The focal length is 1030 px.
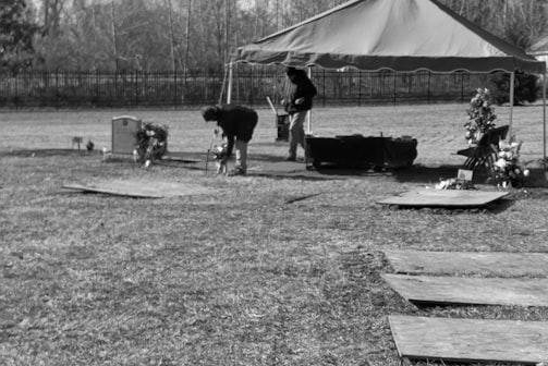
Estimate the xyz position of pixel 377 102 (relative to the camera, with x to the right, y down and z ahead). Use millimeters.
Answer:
(4554, -3519, 45330)

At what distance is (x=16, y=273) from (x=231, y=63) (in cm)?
783

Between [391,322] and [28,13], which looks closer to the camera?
[391,322]

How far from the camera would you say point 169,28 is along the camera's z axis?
5781 centimetres

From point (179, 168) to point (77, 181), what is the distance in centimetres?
231

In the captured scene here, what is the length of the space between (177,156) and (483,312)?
489 inches

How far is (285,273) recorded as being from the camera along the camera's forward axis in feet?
23.5

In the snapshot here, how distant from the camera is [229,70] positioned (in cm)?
1551

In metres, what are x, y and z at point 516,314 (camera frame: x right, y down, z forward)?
(1.42, 0.77, 5.92)

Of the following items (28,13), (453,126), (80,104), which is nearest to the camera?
(28,13)

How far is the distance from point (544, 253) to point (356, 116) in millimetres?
27951

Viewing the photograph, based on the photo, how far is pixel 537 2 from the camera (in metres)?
72.8

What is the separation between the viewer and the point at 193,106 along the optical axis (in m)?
44.2

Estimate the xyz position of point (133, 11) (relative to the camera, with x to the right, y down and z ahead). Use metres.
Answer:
(-8.23, -10.09, 62.39)

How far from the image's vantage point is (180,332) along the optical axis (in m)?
5.54

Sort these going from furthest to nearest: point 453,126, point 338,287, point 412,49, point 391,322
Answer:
point 453,126, point 412,49, point 338,287, point 391,322

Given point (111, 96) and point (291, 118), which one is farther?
point (111, 96)

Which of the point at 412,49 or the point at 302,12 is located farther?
the point at 302,12

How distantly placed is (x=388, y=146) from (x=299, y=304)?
9.35 meters

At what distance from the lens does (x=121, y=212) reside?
10.5 meters

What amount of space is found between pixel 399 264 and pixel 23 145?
1539 centimetres

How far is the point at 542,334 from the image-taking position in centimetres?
534

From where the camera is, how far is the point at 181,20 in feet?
197
